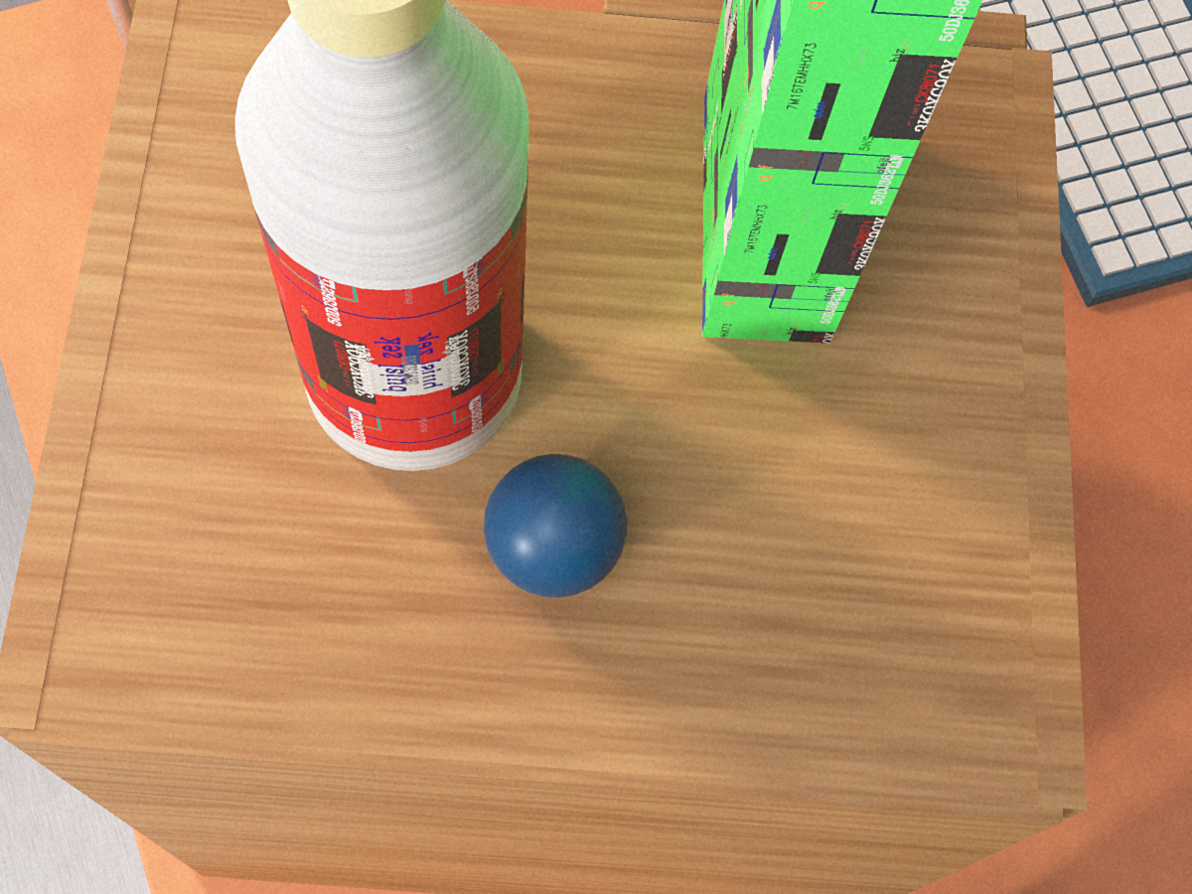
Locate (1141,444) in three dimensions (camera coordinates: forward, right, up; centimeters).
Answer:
(80.3, 27.2, 0.1)

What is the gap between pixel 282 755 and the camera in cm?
42.6

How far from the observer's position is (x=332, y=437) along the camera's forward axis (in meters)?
0.46

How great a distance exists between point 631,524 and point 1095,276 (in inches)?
17.82

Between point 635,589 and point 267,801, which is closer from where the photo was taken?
point 635,589

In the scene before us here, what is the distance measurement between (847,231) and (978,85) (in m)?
0.13

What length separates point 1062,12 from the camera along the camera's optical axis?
2.876 feet

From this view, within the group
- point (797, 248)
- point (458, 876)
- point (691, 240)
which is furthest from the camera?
point (458, 876)

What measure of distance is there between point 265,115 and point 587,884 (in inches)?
15.54

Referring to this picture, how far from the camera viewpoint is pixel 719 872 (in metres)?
0.58

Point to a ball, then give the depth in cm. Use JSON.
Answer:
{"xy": [555, 525], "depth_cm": 41.4}

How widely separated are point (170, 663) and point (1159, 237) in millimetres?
592

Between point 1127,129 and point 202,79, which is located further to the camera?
point 1127,129

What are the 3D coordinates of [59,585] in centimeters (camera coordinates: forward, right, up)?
(43.9, -14.7, -3.8)

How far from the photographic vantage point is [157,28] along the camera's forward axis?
1.663 ft

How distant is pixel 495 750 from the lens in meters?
0.43

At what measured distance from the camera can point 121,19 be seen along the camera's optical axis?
69.8 cm

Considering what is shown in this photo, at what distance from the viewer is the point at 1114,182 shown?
0.84 metres
